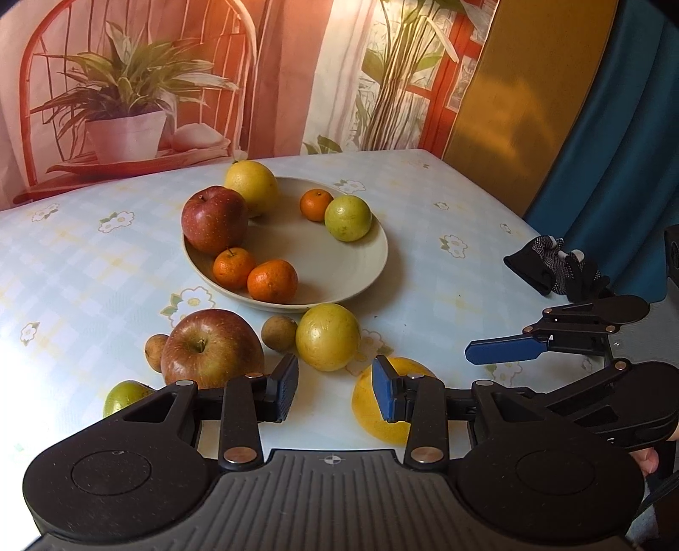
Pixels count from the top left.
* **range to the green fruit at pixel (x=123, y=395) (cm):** 14.1
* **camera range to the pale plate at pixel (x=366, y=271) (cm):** 29.4
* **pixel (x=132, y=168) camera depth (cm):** 43.1
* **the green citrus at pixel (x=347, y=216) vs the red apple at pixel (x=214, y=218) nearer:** red apple
